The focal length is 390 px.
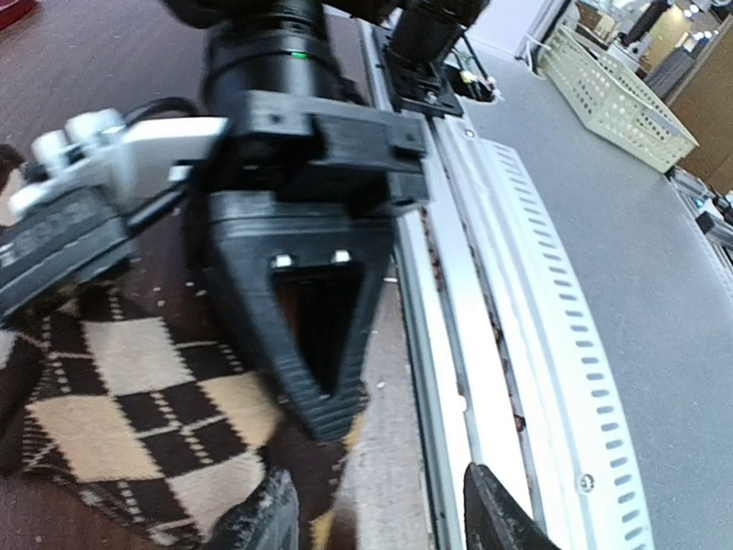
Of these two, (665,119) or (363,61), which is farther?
(665,119)

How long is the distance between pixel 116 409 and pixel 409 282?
0.15m

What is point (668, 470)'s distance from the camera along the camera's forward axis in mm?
180

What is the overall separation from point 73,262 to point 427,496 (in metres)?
0.15

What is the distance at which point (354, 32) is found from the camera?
0.39 meters

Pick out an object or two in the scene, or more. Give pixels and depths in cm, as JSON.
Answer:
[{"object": "metal rail", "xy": [517, 344], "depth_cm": 20.2}]

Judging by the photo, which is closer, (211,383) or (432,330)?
(211,383)

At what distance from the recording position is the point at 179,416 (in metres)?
0.13

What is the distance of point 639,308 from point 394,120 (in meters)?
0.26

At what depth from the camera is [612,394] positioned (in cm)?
19.9

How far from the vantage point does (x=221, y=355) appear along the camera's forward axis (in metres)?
0.15

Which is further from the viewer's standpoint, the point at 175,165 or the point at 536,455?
the point at 536,455

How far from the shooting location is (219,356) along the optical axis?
0.485 ft

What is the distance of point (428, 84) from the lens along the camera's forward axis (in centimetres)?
33.4

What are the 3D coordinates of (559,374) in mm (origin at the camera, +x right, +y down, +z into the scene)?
(103, 50, 197)

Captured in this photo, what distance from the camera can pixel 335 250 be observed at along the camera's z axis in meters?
0.12

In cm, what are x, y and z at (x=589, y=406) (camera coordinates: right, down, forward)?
(12.1, 6.9, 19.0)

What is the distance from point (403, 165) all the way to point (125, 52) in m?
0.33
